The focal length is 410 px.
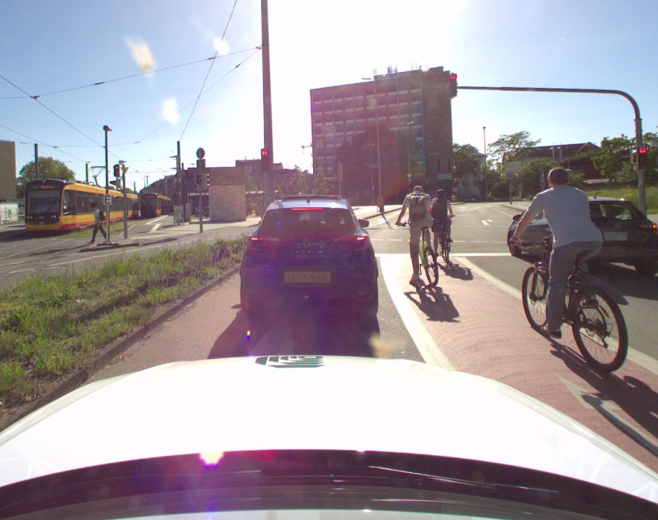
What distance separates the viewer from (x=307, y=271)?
5165mm

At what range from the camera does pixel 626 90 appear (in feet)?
51.4

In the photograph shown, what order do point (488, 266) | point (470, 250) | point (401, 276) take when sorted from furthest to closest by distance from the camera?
point (470, 250)
point (488, 266)
point (401, 276)

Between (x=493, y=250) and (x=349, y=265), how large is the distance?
8.22 meters

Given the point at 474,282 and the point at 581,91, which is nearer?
the point at 474,282

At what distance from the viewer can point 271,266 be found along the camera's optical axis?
5.04 m

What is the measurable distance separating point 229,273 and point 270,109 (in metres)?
7.76

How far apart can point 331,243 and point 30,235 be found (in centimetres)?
2699

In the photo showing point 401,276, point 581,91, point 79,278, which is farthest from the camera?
point 581,91

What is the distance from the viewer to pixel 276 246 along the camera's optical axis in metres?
5.11

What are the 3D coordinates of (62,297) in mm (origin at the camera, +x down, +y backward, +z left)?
(522, -5455, 3712)

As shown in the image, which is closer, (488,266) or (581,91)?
(488,266)

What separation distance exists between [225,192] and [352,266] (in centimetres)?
2809

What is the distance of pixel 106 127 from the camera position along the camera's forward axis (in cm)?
1482

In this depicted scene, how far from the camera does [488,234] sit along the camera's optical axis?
55.9 feet

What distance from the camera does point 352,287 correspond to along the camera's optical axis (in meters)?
5.14

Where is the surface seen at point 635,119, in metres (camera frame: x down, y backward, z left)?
(-5.24, -16.18, -11.18)

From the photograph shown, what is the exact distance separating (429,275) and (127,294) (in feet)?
16.9

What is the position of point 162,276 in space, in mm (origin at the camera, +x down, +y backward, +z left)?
(267, -6661, 2787)

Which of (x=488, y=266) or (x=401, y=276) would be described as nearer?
(x=401, y=276)

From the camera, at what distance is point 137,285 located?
21.3 feet

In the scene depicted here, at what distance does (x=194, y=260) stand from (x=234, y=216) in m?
23.8

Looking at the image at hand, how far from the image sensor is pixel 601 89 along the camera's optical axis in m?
15.6
